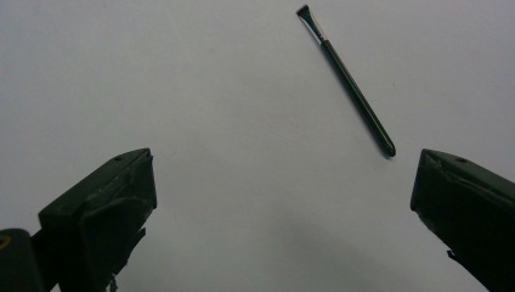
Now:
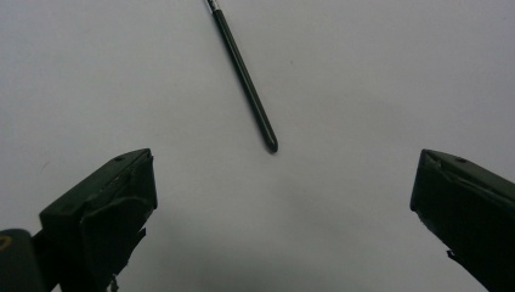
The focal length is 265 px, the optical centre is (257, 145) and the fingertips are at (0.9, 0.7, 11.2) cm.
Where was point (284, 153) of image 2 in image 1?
[400, 158]
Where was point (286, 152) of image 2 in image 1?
[401, 158]
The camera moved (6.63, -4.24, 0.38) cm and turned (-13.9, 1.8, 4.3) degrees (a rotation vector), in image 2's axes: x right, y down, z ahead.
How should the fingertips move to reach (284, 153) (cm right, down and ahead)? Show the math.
Same point in image 1: (400, 158)
Lens distortion: small
With the camera's turn undone = (400, 158) rotated by (13.9, -1.8, -4.3) degrees = (391, 83)
Shift in x = 391 - 284 = 107 px
Pixels from centre = 391 - 257 = 134 px
Depth = (focal length * move right - pixels from centre * move ahead) / shift = (265 * 6.63 - 134 * 0.38) / 107 = (1756.95 - 50.92) / 107 = 1706.03 / 107 = 15.9 cm
Right of the camera = (x - centre x) * depth / focal length = (284 - 257) * 15.9 / 265 = 1.6 cm
Down from the camera = (y - centre y) * depth / focal length = (153 - 145) * 15.9 / 265 = 0.5 cm
Offset = (right, down, depth) - fingertips = (1.6, 0.5, 15.9) - (0.9, 0.7, 11.2) = (0.7, -0.2, 4.7) cm
Would the fingertips close on that exact spot? no
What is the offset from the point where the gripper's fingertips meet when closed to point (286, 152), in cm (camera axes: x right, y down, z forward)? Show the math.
Same point in image 1: (401, 158)
Lens distortion: small
With the camera's turn undone = (401, 158) rotated by (13.9, -1.8, -4.3) degrees = (392, 83)
Shift in x = 392 - 286 = 106 px
Pixels from centre = 392 - 257 = 135 px
Depth = (focal length * move right - pixels from centre * move ahead) / shift = (265 * 6.63 - 135 * 0.38) / 106 = (1756.95 - 51.3) / 106 = 1705.65 / 106 = 16.1 cm
Right of the camera = (x - centre x) * depth / focal length = (286 - 257) * 16.1 / 265 = 1.8 cm
Down from the camera = (y - centre y) * depth / focal length = (152 - 145) * 16.1 / 265 = 0.4 cm
Offset = (right, down, depth) - fingertips = (1.8, 0.4, 16.1) - (0.9, 0.7, 11.2) = (0.9, -0.3, 4.9) cm
Would the fingertips close on that exact spot? no
